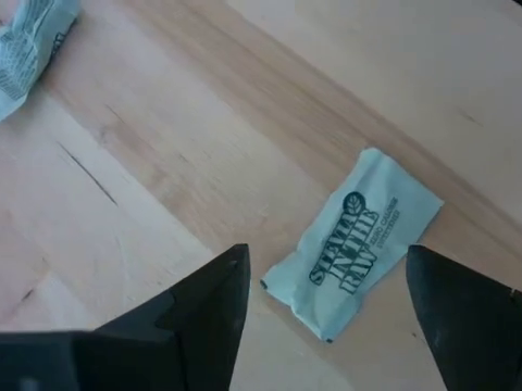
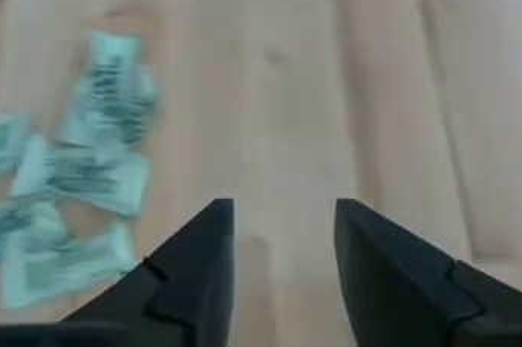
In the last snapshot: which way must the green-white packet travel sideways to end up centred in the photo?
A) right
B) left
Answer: A)
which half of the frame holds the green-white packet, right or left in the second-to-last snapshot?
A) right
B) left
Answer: A)
